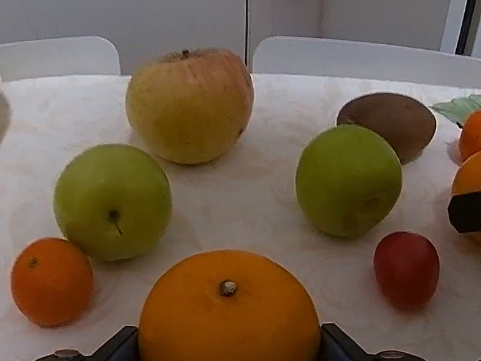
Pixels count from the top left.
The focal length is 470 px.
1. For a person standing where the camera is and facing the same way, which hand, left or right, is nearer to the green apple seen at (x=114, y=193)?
left
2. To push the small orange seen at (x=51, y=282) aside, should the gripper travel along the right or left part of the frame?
left
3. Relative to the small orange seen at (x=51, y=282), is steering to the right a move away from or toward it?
away from
